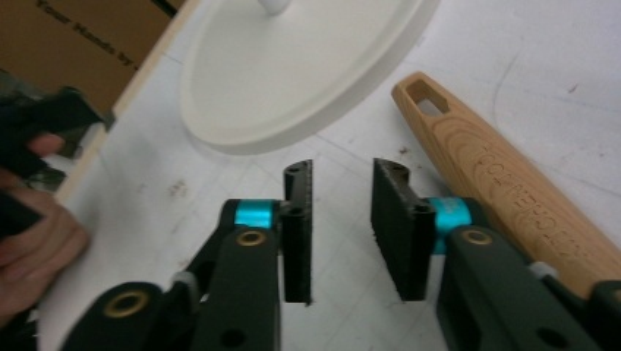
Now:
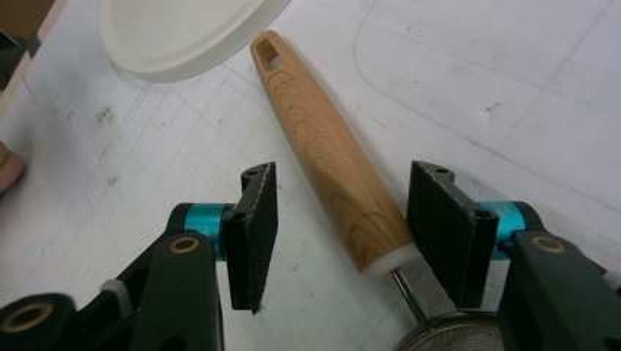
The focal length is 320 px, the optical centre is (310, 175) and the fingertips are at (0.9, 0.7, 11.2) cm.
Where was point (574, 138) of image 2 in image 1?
out of view
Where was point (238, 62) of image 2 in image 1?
[336, 133]
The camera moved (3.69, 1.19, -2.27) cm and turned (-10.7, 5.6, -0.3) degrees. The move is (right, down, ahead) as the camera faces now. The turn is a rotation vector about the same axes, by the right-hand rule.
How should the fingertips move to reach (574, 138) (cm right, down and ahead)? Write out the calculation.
Match in image 1: out of view, so can't triangulate
Depth by eye ≈ 9.4 cm
Right of the camera = (x − centre x) × depth ÷ focal length = (574 − 310) × 9.4 ÷ 320 = 7.8 cm
Down from the camera = (y − centre y) × depth ÷ focal length = (138 − 175) × 9.4 ÷ 320 = -1.1 cm
From the fingertips = (right, down, depth) − fingertips = (7.8, -1.1, 9.4) − (0.9, 0.7, 11.2) = (6.9, -1.8, -1.8) cm
Between the fingers? no
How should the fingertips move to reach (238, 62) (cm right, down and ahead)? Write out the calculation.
Match in image 1: (336, 133)
Lens distortion: small
Corrected for the turn = (336, 133) rotated by (10.7, -5.6, 0.3) degrees = (305, 70)
Disparity in x = 305 − 238 = 67 px
Pixels from centre = 305 − 310 = -5 px
Depth = (focal length × move right − pixels from centre × move ahead) ÷ disparity = (320 × 3.69 − (-5) × (-2.27)) ÷ 67 = (1180.8 − 11.35) ÷ 67 = 1169.45 ÷ 67 = 17.5 cm
Right of the camera = (x − centre x) × depth ÷ focal length = (238 − 310) × 17.5 ÷ 320 = -3.9 cm
Down from the camera = (y − centre y) × depth ÷ focal length = (62 − 175) × 17.5 ÷ 320 = -6.2 cm
From the fingertips = (right, down, depth) − fingertips = (-3.9, -6.2, 17.5) − (0.9, 0.7, 11.2) = (-4.8, -6.9, 6.3) cm
Between the fingers? no
